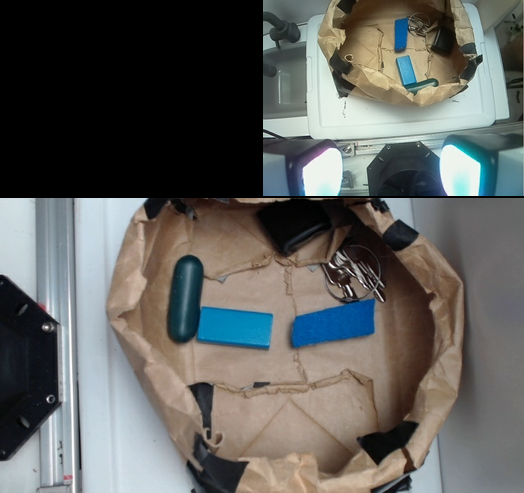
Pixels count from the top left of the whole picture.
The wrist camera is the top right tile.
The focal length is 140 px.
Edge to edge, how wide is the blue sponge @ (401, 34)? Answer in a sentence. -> It's about 0.027 metres across.
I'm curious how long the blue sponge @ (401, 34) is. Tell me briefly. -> Roughly 0.072 metres.
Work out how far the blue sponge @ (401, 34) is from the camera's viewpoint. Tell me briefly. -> Roughly 0.290 metres from the viewpoint.
